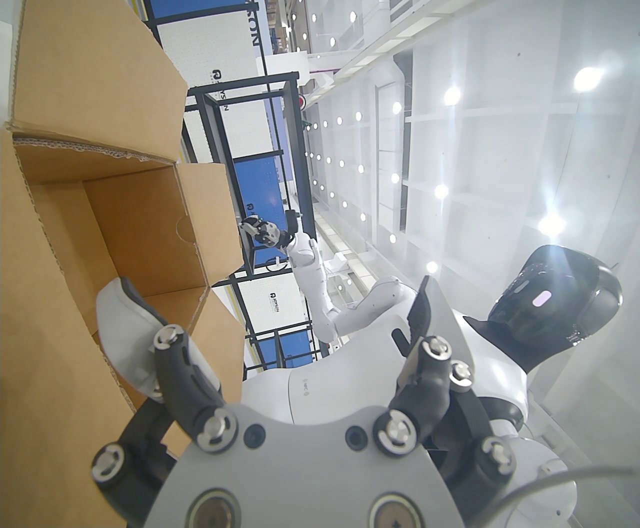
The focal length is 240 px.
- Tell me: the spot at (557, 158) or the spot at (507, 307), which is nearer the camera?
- the spot at (507, 307)
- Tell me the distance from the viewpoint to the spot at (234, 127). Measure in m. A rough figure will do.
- approximately 2.6m
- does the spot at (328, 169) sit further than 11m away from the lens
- nope
